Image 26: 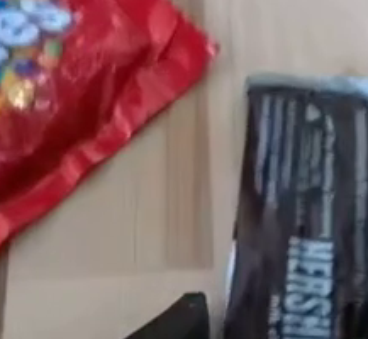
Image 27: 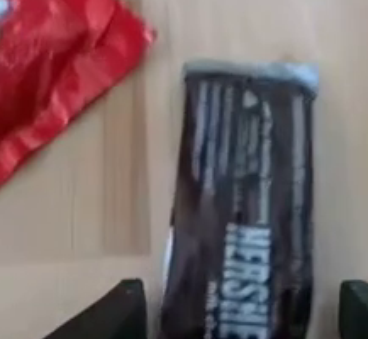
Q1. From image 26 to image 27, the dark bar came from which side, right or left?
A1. right

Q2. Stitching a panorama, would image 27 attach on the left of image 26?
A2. no

